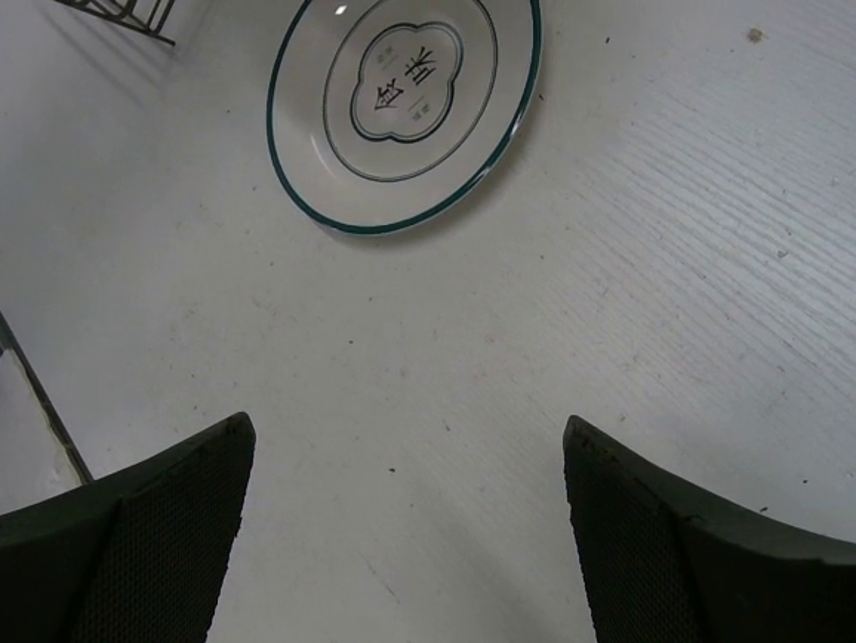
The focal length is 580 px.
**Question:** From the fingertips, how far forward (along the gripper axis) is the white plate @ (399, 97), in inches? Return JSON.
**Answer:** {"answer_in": 9.9}

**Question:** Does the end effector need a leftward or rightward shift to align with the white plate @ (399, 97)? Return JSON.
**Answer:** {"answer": "left"}

